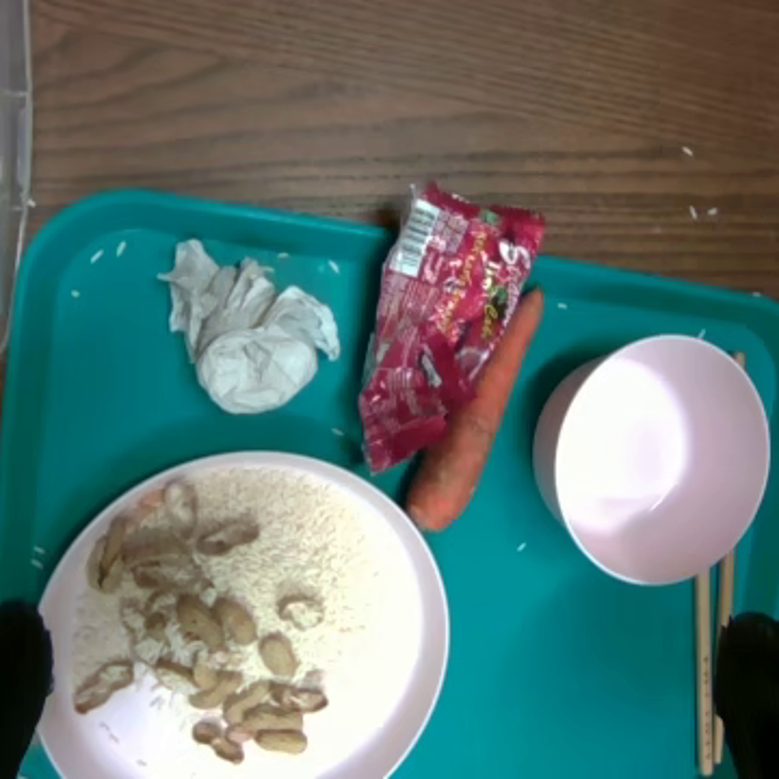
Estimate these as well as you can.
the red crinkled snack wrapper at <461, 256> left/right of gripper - right
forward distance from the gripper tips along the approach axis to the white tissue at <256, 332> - 8.2 in
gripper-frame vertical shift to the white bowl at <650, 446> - 4.8 in down
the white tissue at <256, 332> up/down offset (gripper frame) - 1.4 in down
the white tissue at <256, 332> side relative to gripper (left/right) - left
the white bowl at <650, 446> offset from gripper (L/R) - 5.7 in right
